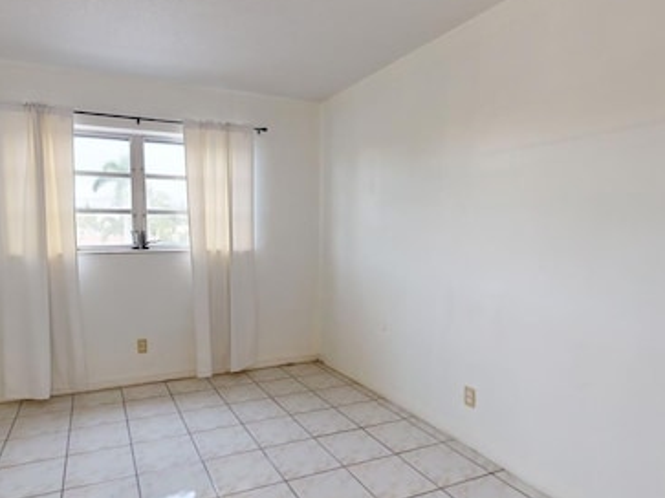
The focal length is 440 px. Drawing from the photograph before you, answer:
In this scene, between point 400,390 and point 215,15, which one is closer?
point 215,15

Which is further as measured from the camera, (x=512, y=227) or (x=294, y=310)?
(x=294, y=310)

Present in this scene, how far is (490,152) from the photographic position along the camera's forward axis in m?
2.38

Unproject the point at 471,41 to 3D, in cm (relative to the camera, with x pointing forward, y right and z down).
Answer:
(247, 69, -106)

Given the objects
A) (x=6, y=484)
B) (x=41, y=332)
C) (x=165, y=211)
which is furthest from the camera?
(x=165, y=211)

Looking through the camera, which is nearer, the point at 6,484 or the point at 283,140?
the point at 6,484

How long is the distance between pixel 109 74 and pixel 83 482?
8.41ft

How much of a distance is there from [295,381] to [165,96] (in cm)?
236

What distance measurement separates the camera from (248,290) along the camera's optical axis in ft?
11.5

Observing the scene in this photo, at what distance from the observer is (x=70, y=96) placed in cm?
285

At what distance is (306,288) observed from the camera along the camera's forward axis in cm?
390

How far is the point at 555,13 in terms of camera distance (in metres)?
2.08

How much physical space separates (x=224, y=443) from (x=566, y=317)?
180 cm

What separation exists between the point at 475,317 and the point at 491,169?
765 millimetres

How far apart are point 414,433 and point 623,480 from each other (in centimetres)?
103

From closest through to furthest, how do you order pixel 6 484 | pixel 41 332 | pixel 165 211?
1. pixel 6 484
2. pixel 41 332
3. pixel 165 211

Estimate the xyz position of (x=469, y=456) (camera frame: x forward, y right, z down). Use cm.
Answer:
(237, 69, 109)

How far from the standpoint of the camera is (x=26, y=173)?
8.70 ft

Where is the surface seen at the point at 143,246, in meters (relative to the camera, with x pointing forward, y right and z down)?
(3.19, -1.44, -0.02)

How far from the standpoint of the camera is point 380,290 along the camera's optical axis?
321 cm

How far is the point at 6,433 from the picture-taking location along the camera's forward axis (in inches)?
90.5

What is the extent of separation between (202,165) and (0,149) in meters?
1.30

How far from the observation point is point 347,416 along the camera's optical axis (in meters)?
2.80
